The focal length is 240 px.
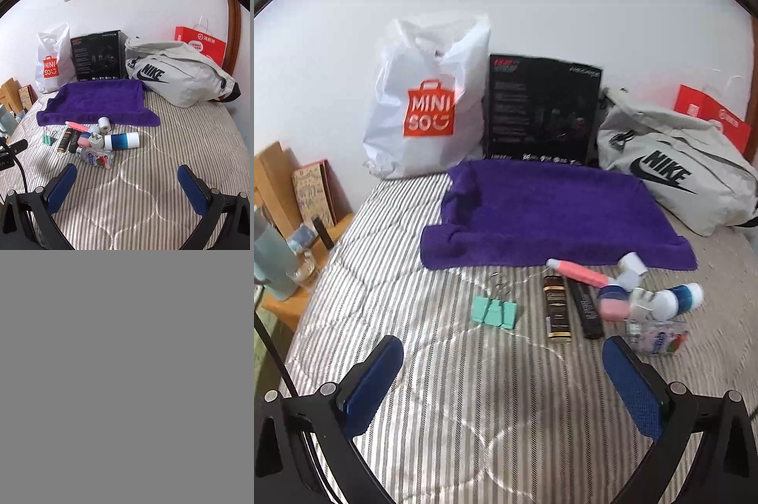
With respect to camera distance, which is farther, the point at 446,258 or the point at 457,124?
the point at 457,124

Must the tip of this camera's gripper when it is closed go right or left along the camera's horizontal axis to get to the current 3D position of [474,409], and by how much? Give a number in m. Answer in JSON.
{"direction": "left", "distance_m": 0.026}

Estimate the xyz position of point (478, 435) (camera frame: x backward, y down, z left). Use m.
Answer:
(-0.154, 0.151, 0.023)

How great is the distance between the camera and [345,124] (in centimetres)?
46.4

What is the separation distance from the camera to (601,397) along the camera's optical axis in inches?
6.96

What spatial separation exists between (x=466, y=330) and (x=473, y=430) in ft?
0.323

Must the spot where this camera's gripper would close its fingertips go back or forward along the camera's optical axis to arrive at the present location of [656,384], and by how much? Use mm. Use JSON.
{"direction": "back", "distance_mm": 64}

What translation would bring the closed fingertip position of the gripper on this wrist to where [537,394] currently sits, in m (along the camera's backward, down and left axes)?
(-0.054, 0.080, -0.030)

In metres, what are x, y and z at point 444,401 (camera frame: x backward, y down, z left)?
(-0.174, 0.130, 0.054)

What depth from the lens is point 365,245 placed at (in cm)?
30.6

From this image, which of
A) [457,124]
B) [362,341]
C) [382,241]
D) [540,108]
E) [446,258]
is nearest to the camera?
[362,341]

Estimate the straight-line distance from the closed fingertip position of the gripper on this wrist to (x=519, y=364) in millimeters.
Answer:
96

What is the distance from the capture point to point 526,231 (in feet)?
1.065

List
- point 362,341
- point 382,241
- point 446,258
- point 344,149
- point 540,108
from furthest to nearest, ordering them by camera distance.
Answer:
point 344,149, point 540,108, point 382,241, point 446,258, point 362,341

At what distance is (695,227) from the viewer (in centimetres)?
35.9

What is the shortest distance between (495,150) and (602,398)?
0.458 metres

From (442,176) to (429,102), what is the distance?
0.513 feet

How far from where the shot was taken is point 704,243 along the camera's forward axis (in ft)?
1.135

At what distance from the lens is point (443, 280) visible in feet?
0.880

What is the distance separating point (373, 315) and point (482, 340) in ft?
0.415

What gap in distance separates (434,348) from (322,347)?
0.140m

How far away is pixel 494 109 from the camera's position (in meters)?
0.396

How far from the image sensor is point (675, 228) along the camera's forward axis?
1.209 ft

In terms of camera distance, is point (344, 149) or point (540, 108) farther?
point (344, 149)

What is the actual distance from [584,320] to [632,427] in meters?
0.124

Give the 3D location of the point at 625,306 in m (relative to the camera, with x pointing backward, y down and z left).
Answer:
(-0.230, 0.058, -0.130)

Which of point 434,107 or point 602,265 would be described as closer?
point 602,265
